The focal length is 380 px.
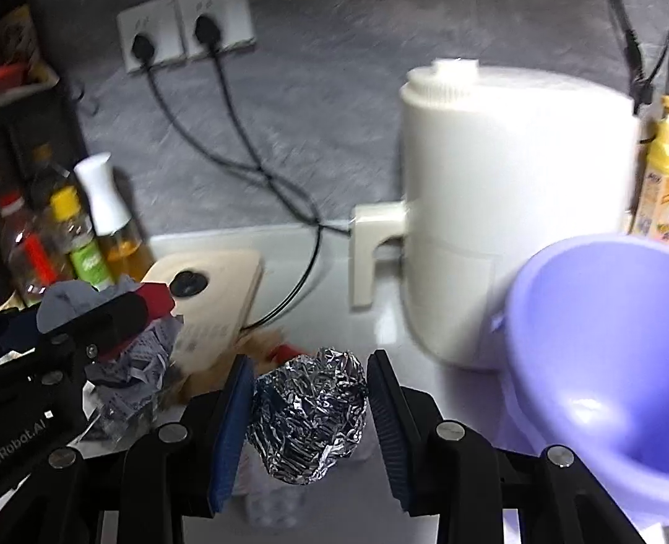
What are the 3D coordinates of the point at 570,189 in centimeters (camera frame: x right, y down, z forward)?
(16.8, -5.7, 22.7)

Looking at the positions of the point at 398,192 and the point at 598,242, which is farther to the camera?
the point at 398,192

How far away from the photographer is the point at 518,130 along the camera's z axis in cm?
21.4

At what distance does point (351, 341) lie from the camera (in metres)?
0.405

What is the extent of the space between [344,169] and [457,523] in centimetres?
45.9

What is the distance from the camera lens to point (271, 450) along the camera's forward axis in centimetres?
11.1

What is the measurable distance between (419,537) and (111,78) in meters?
0.609

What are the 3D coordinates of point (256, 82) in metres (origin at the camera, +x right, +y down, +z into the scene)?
(-0.092, -0.229, 0.414)

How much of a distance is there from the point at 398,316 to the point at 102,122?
480mm

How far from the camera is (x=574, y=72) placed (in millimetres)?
370

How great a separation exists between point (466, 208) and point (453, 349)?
0.459ft

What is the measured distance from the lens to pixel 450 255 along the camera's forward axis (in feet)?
0.938

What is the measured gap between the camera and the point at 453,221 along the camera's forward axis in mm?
271

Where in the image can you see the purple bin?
(643, 372)

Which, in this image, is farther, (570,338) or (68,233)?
(68,233)

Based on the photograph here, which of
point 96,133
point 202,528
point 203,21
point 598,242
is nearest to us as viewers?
point 598,242

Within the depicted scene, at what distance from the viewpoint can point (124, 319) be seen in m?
0.141

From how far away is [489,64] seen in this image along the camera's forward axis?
1.257 ft
